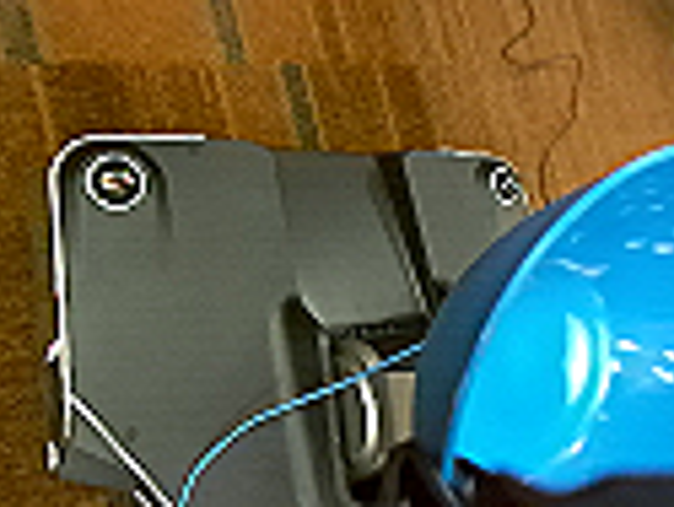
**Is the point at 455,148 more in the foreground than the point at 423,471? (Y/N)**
N.

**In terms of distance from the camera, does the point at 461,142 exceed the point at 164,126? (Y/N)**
Y.

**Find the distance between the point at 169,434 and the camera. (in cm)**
The point at 169,434 sits about 42 cm away.

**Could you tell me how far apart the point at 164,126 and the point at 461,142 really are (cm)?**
Straight line: 67 cm.

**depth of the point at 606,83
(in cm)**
The depth is 151 cm.

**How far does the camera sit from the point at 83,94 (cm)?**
75 cm or so.

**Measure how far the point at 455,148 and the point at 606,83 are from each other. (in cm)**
The distance is about 73 cm.

